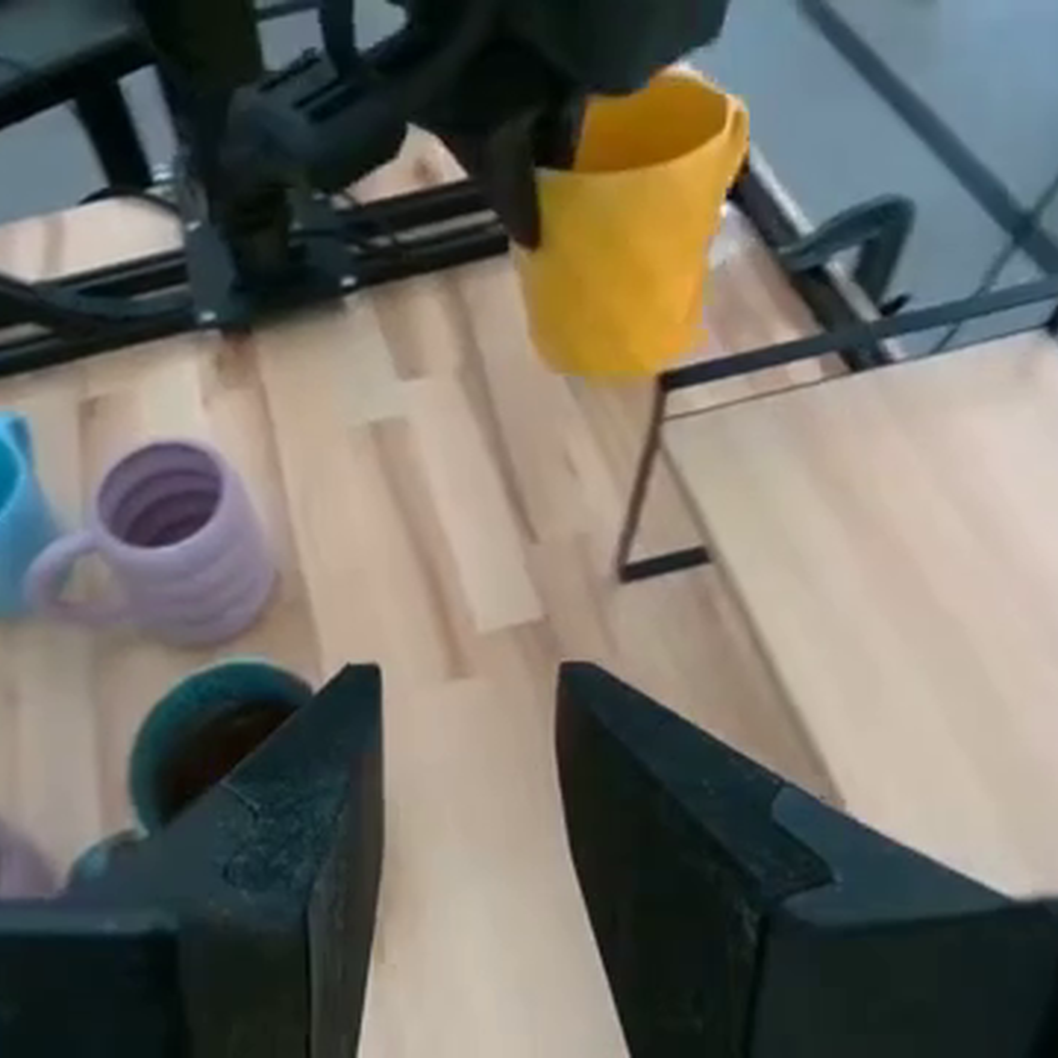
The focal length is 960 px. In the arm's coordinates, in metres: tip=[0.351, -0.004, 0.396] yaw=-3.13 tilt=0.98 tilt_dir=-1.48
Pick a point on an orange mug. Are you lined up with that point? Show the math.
Orange mug: at (630, 218)
Where the gripper would land if lowered vertically: below the image
Offset right in the image: about 0.061 m
Offset up in the image: about 0.242 m
Image right, in the arm's axes = (cos(yaw), sin(yaw)) = (cos(-3.13), sin(-3.13)) = (-1.000, -0.012)
Image up, in the arm's axes = (-sin(yaw), cos(yaw)) = (0.012, -1.000)
Move = offset right * image right + offset up * image up = 0.061 * (-1.000, -0.012) + 0.242 * (0.012, -1.000) = (-0.058, -0.243) m
Target = tip + move = (0.351, -0.004) + (-0.058, -0.243) = (0.293, -0.247) m
Distance to move = sqrt((-0.058)^2 + (-0.243)^2) = 0.250 m
Lined up (within 0.02 m)? 0.250 >= 0.02, so no
